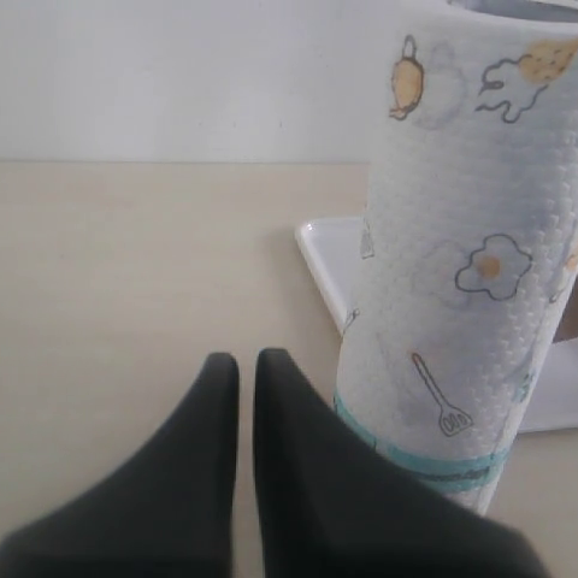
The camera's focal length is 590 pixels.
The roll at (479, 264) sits 10.9 centimetres from the gripper's fingertips.
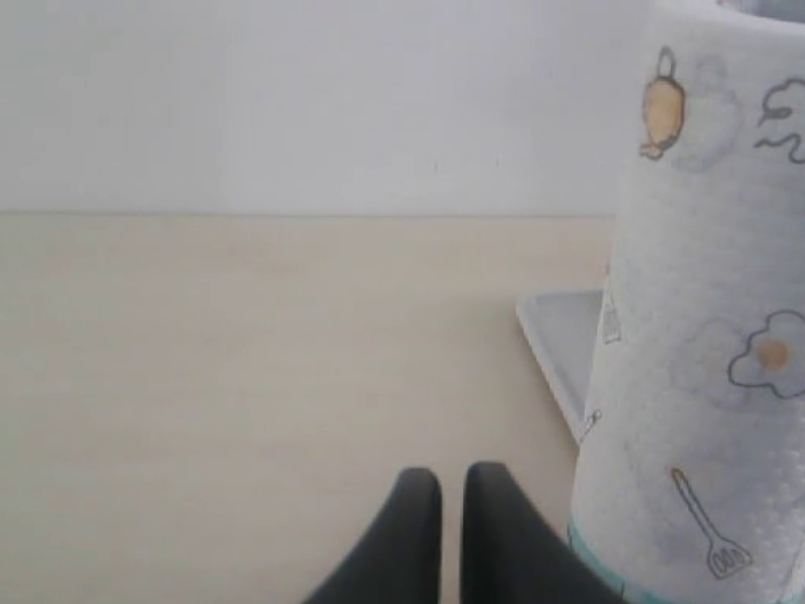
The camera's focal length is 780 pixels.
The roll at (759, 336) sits 10.8 centimetres from the gripper's fingertips.
